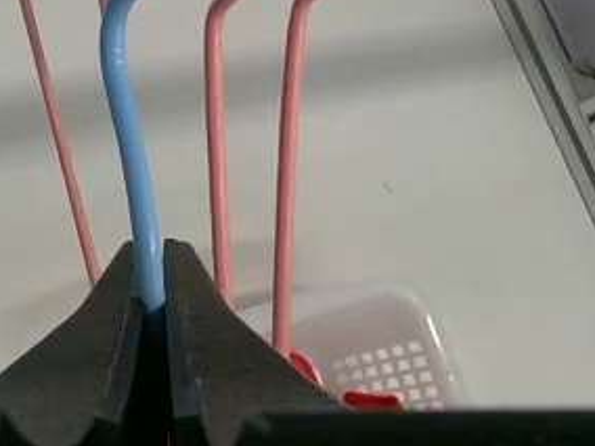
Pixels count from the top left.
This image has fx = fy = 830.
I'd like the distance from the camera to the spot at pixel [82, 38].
It's roughly 61.3 centimeters from the lens.
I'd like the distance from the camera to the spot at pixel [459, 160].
It's roughly 79.7 centimeters from the lens.
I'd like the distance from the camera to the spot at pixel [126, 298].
It's roughly 10.9 centimeters from the lens.
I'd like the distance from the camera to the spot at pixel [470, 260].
It's roughly 76.8 centimeters from the lens.
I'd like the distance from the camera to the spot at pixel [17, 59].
It's roughly 57.9 centimeters from the lens.
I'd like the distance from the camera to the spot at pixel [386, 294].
It's roughly 57.3 centimeters from the lens.
